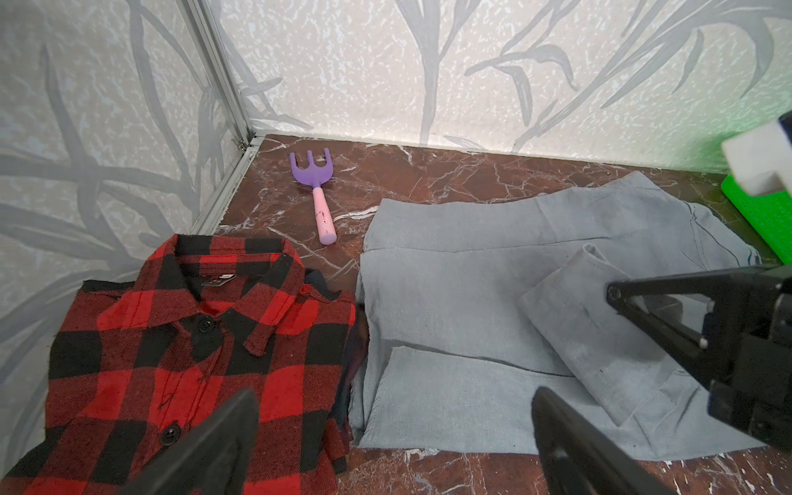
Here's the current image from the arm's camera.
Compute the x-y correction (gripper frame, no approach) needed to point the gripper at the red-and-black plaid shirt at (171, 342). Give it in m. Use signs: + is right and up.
(-0.200, -0.098)
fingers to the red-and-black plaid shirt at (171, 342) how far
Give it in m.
0.257
